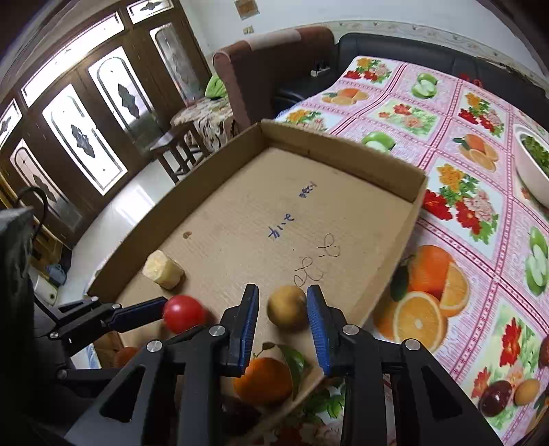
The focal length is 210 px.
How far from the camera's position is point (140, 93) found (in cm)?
181.0

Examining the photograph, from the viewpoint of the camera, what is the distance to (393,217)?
6.42 inches

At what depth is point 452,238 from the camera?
0.14m

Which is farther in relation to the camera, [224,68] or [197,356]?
[224,68]

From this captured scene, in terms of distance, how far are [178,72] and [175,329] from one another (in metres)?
3.29

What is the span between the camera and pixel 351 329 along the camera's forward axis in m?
0.08

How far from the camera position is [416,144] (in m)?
0.21

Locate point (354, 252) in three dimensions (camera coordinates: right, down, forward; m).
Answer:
(0.056, 0.012, 0.154)

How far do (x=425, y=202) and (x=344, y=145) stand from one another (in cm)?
9.6

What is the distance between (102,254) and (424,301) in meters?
2.45

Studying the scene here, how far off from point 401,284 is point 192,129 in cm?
181.4

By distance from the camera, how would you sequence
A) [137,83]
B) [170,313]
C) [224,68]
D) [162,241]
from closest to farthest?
[170,313]
[162,241]
[224,68]
[137,83]

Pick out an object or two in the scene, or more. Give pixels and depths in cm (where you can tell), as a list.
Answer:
- tan round fruit [286,308]: 12.1 cm
- fruit-print tablecloth [463,137]

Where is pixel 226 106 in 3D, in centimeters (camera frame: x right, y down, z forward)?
(-46.4, -112.8, 155.0)

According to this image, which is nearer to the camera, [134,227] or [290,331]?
[290,331]

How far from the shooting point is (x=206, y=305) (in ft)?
0.51

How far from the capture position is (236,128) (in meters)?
1.33

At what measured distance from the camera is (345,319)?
0.280ft
